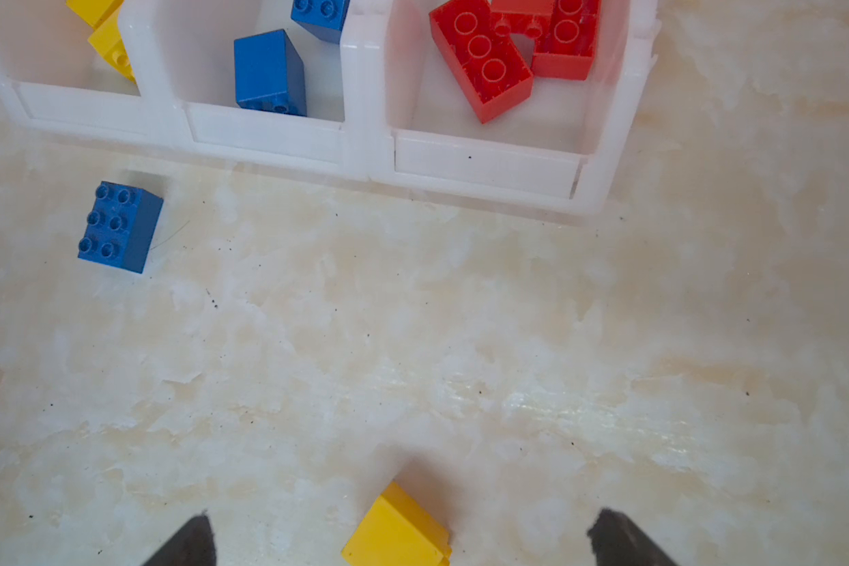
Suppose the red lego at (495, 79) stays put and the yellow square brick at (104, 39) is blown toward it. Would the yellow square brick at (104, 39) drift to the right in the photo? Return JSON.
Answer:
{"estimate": "yes"}
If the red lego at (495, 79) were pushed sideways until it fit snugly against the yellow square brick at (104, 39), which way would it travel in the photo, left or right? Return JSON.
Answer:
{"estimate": "left"}
